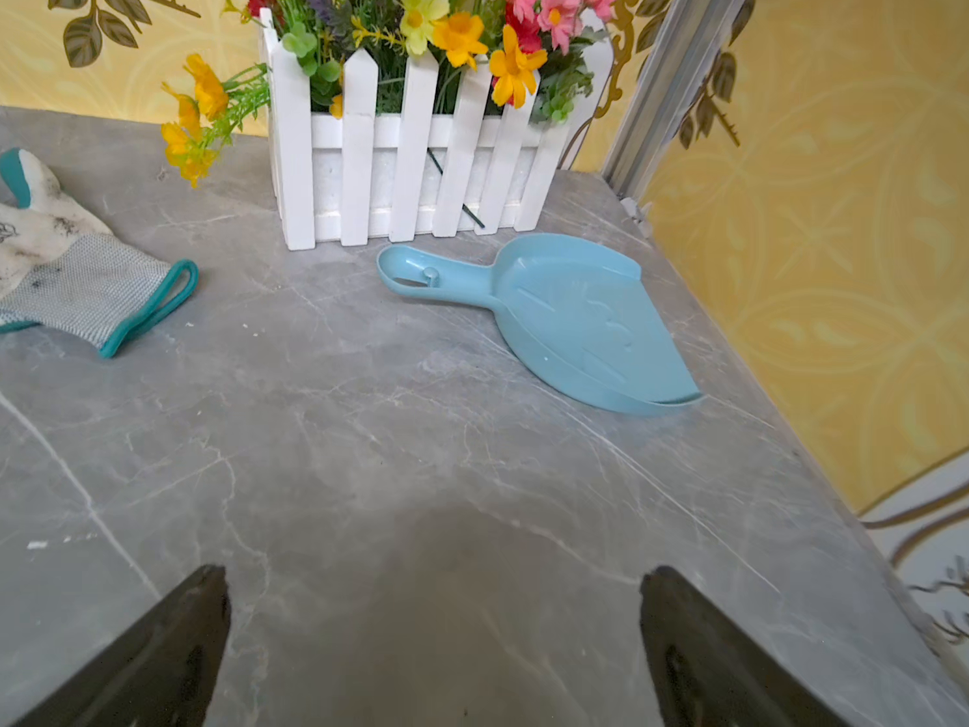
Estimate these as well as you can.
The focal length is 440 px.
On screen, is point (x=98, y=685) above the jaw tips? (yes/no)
no
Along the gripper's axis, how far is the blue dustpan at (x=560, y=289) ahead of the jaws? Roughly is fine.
0.23 m
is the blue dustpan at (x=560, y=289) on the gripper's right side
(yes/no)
yes
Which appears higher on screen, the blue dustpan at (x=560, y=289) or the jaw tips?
the blue dustpan at (x=560, y=289)
